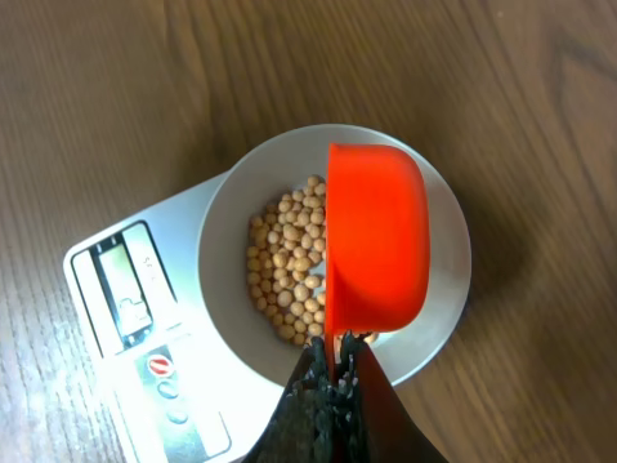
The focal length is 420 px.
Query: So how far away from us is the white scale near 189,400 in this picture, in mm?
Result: Maybe 233mm.
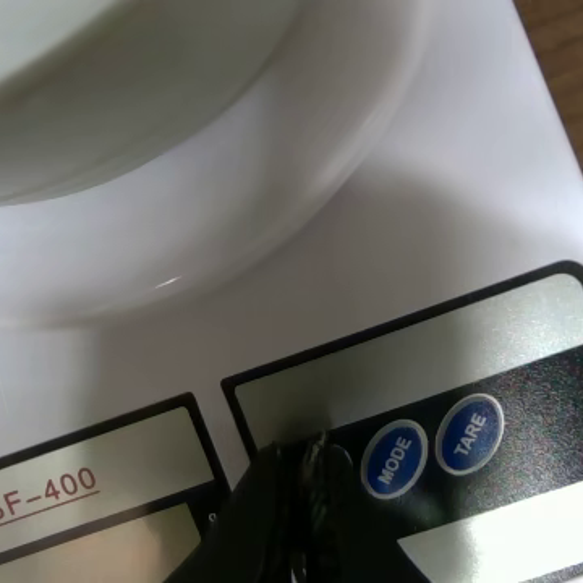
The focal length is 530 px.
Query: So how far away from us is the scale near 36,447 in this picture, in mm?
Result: Maybe 97mm.
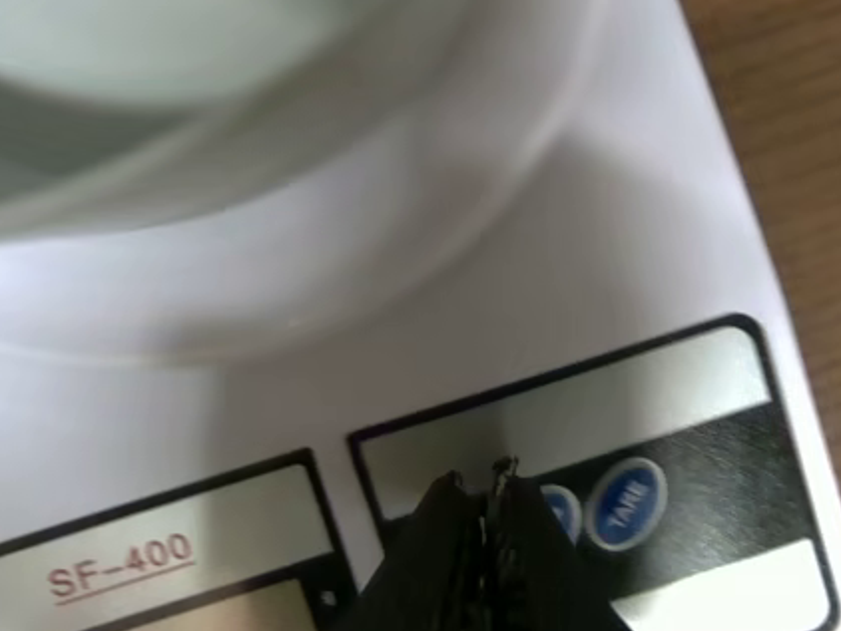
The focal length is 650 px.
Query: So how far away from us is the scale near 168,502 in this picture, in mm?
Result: Maybe 101mm.
